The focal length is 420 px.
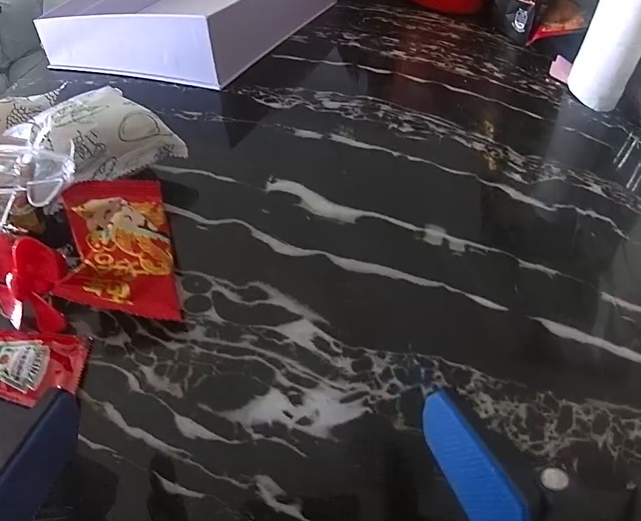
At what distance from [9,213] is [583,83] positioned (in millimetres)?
424

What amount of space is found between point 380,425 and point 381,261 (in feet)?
0.244

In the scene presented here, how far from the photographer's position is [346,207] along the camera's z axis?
0.208 meters

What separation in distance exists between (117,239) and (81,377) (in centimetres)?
6.2

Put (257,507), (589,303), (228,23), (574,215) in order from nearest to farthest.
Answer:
(257,507) → (589,303) → (574,215) → (228,23)

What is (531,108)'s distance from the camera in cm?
27.9

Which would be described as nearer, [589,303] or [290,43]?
[589,303]

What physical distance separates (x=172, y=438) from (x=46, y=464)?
0.065 metres

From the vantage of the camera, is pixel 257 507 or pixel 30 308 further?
pixel 30 308

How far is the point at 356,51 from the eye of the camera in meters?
0.317

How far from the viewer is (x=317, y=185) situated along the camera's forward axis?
0.217 metres

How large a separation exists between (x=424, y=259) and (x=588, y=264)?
9.9cm

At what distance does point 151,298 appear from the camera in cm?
15.9

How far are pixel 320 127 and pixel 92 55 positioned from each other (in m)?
0.227

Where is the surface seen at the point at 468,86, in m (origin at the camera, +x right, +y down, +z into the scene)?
(0.120, -0.134, 0.291)

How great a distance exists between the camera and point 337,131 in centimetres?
24.6

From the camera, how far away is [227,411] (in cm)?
14.5

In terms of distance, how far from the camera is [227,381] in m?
0.153

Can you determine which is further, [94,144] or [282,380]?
[94,144]

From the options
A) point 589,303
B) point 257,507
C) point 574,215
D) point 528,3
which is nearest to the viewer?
point 257,507

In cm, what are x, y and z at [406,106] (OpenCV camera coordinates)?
(6.2, -10.5, 26.7)

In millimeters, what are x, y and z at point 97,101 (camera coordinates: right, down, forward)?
(-117, -88, 188)

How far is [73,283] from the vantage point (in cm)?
14.7
